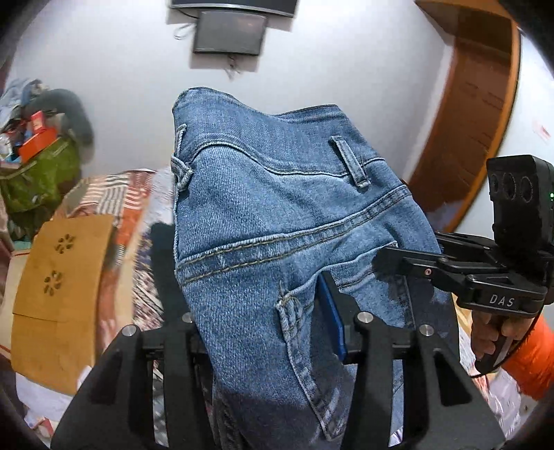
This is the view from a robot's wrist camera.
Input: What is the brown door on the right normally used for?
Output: Entering or leaving a room
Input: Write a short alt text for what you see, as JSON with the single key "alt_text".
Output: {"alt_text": "Blue denim held up by black grippers in a room with pale walls and a brown door"}
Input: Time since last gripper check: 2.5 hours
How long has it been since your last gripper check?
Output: 2.5 hours
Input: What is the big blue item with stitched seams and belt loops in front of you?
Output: It is a pair of blue jeans.
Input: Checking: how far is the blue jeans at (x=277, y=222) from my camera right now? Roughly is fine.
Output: 11 centimeters.
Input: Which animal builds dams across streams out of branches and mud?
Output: The beaver
